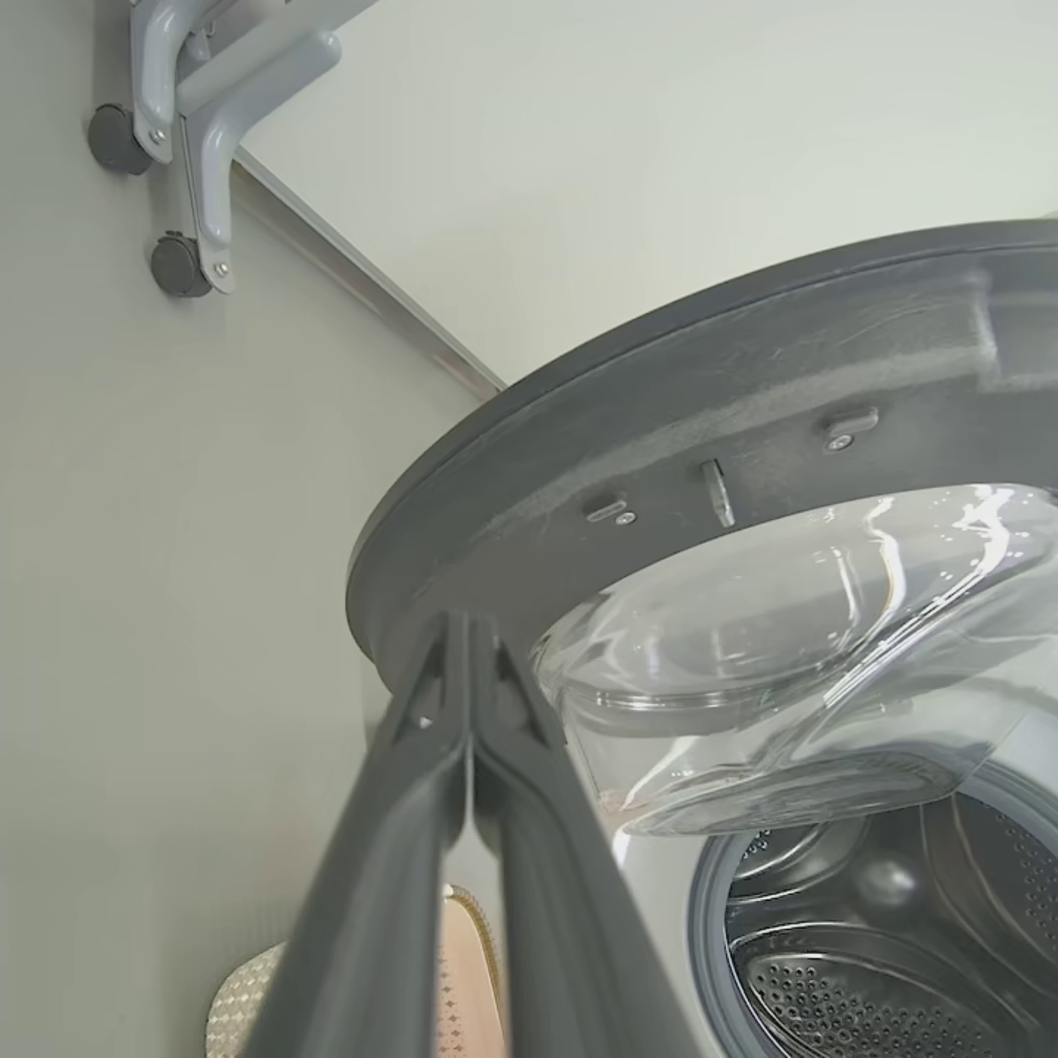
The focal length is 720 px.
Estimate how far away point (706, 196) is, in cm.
89.0
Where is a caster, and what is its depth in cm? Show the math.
Pixel: (118, 152)
Edge pixels: (99, 108), (130, 175)
Size in the image = √((130 − 99)² + (175 − 108)²) = 74 px
True size ≈ 7.1 cm
Depth = focal length × true size ÷ size in the image = 720 × 7.1 ÷ 74 = 69.1 cm
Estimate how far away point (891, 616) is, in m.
0.28
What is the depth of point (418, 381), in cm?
116.0
